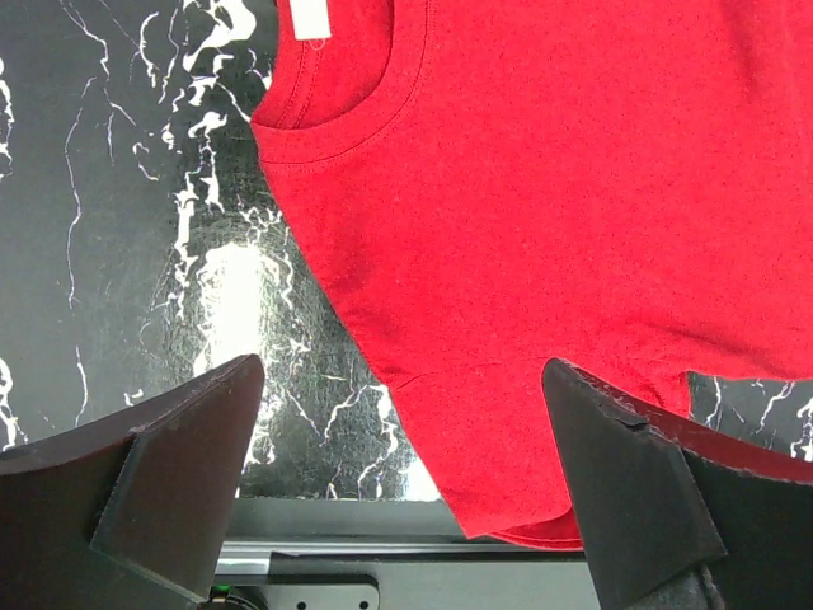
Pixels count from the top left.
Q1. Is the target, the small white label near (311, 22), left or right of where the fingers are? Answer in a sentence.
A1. Relative to my fingers, the small white label near (311, 22) is on my left.

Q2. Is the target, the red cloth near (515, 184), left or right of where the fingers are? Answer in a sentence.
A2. Relative to my fingers, the red cloth near (515, 184) is on my right.

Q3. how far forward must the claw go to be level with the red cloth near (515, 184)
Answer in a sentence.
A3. Looking down the gripper's axis, the fingertips are behind the red cloth near (515, 184) by 17.7 centimetres.

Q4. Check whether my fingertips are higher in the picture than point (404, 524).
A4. Yes.

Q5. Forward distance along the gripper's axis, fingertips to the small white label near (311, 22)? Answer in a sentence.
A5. The along-axis distance from the fingertips to the small white label near (311, 22) works out to 21.7 centimetres.

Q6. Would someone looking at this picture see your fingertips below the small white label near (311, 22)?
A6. Yes.

